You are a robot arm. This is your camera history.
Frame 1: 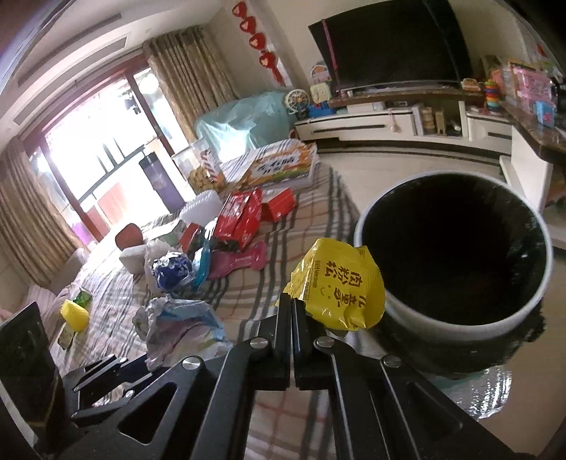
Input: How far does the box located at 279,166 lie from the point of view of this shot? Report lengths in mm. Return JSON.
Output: {"result_mm": 433}
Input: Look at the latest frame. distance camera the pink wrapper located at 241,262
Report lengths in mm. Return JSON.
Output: {"result_mm": 265}
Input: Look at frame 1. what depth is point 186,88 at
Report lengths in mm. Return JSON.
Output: {"result_mm": 1964}
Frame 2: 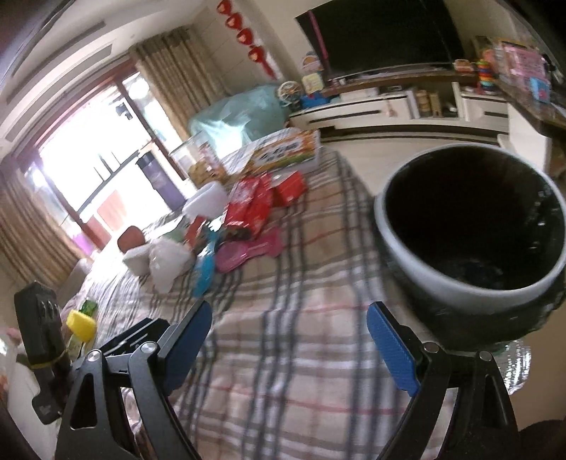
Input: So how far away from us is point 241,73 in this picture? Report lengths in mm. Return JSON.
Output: {"result_mm": 2094}
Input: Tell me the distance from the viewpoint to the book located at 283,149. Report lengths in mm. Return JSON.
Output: {"result_mm": 428}
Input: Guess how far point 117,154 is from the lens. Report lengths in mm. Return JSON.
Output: {"result_mm": 2546}
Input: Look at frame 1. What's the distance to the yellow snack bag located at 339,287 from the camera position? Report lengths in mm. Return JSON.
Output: {"result_mm": 132}
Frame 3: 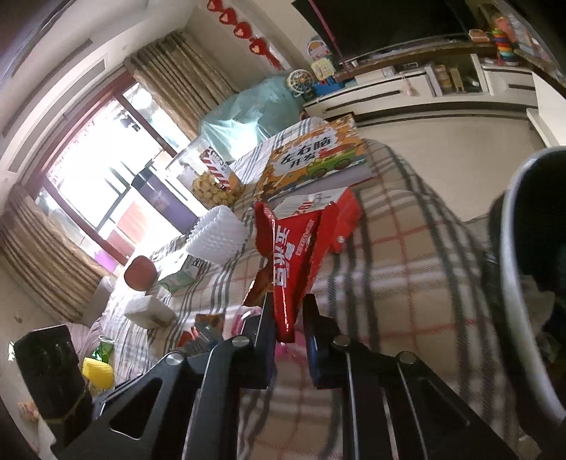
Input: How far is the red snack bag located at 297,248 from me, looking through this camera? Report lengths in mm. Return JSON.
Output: {"result_mm": 123}
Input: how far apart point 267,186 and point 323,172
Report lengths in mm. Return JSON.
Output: {"result_mm": 92}
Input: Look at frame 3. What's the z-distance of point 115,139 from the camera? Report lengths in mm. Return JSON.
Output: {"result_mm": 2345}
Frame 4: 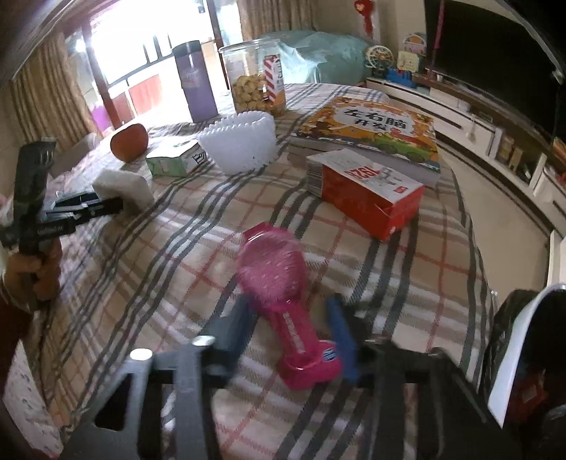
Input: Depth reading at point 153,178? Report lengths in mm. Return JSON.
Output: {"result_mm": 261}
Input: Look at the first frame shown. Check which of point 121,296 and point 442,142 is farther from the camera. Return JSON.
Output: {"result": "point 442,142"}
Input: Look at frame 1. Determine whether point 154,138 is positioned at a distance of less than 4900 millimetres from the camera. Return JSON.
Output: {"result": true}
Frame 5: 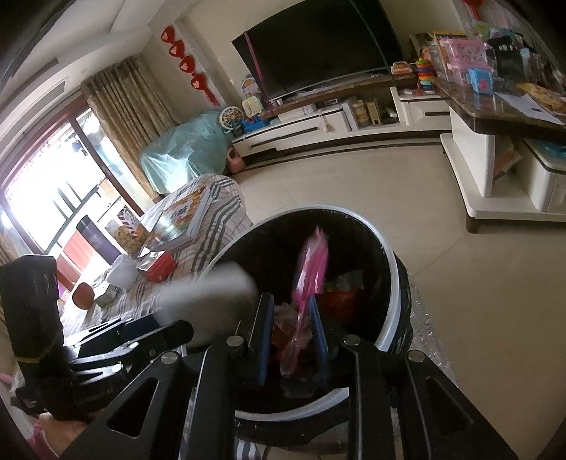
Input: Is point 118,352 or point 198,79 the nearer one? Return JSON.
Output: {"result": "point 118,352"}
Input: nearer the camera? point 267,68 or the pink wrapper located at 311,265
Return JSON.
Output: {"result": "pink wrapper located at 311,265"}
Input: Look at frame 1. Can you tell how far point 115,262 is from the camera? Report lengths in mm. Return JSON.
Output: {"result_mm": 557}
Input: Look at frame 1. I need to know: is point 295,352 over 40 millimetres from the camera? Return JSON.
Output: {"result": true}
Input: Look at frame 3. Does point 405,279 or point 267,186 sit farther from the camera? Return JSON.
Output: {"result": "point 267,186"}
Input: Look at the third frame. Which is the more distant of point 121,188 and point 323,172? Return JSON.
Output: {"result": "point 121,188"}
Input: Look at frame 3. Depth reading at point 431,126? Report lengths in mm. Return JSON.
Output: {"result_mm": 1033}
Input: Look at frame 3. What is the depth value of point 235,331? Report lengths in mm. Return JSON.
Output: {"result_mm": 193}
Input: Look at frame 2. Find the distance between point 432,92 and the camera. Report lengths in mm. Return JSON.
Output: {"result_mm": 1038}
